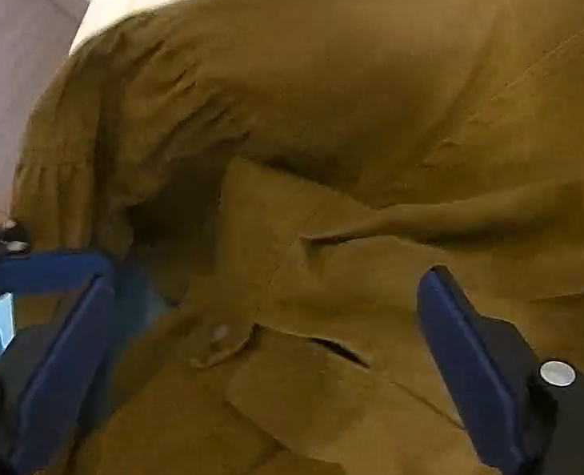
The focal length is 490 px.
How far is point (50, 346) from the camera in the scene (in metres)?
0.086

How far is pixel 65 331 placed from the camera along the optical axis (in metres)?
0.091

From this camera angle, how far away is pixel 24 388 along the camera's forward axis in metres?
0.075

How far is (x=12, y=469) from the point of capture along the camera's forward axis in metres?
0.062

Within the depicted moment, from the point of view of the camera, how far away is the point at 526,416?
6.8 cm

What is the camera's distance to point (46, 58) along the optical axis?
125.6 centimetres

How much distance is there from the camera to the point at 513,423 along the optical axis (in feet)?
0.222
